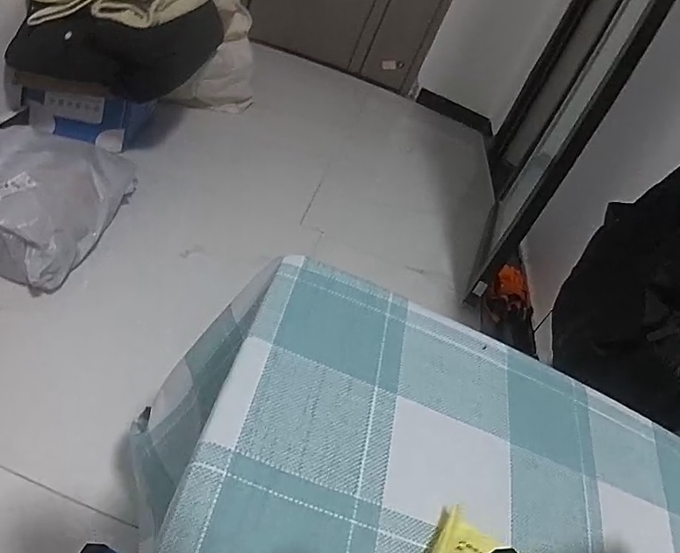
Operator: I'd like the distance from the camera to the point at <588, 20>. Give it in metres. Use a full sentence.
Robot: The point at <588, 20> appears at a camera distance of 1.614 m.
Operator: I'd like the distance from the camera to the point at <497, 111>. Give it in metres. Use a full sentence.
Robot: The point at <497, 111> appears at a camera distance of 2.302 m.
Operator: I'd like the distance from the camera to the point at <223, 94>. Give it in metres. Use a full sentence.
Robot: The point at <223, 94> appears at a camera distance of 1.445 m.
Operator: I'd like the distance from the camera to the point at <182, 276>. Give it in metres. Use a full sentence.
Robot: The point at <182, 276> appears at a camera distance of 0.919 m.
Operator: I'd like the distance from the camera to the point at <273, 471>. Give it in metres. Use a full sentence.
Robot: The point at <273, 471> appears at a camera distance of 0.216 m.
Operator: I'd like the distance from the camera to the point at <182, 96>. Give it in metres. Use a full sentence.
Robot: The point at <182, 96> appears at a camera distance of 1.404 m.
